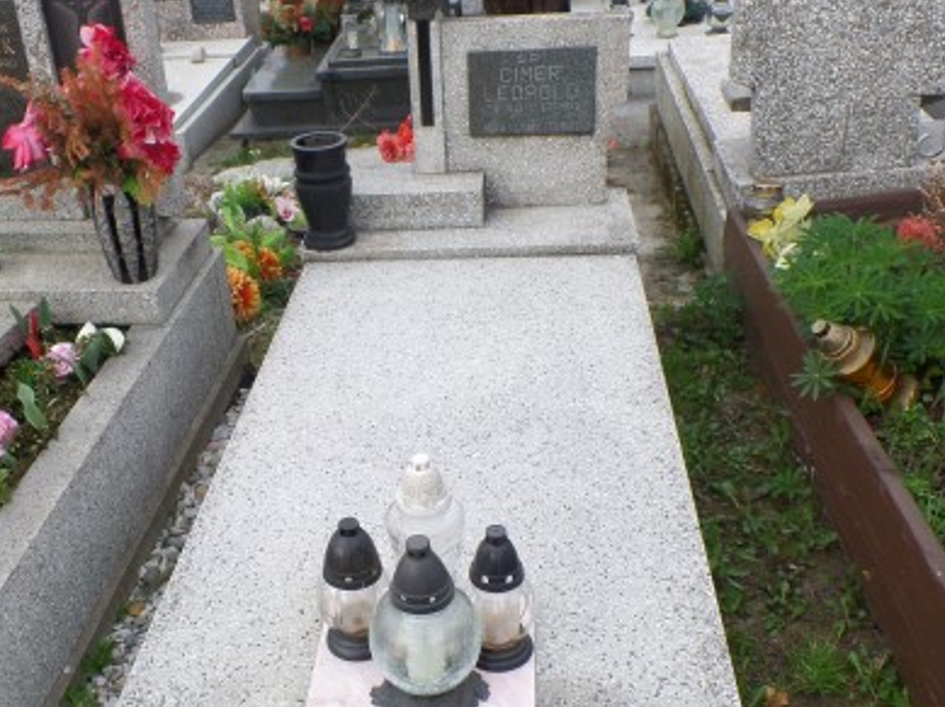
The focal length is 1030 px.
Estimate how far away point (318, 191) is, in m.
2.76
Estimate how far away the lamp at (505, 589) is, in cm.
152.1
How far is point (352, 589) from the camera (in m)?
1.51
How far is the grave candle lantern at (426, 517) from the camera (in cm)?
166.7
